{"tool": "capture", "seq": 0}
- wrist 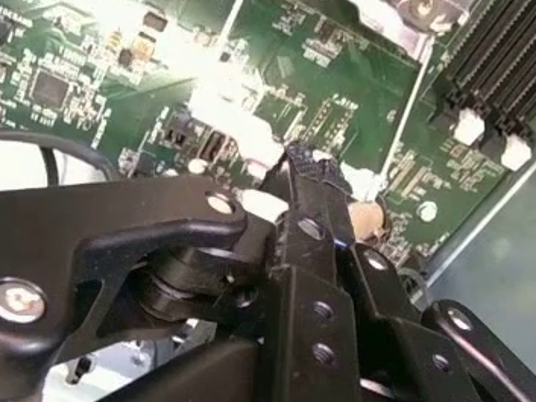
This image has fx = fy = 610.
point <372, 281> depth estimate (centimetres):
12
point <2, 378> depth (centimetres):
7
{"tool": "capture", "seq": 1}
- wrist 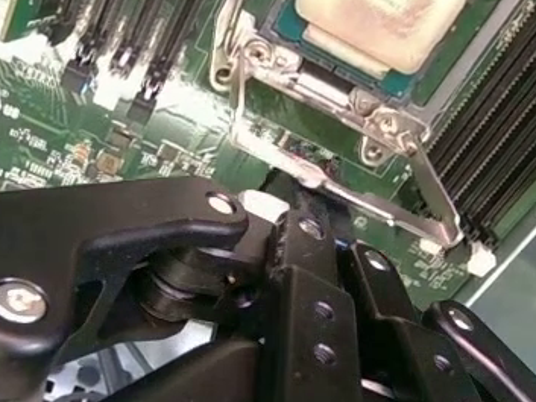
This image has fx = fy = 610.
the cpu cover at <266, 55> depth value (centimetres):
18
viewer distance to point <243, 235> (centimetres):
12
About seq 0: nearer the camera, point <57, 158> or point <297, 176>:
point <297, 176>
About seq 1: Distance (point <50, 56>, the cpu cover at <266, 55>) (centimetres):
7
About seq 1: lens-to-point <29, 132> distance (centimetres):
20
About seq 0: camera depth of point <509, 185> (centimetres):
23
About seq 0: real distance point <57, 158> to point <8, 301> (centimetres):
18
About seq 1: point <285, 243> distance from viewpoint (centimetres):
12
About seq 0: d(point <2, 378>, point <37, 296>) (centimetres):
1
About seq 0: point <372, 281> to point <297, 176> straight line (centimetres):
4
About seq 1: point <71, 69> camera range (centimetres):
17
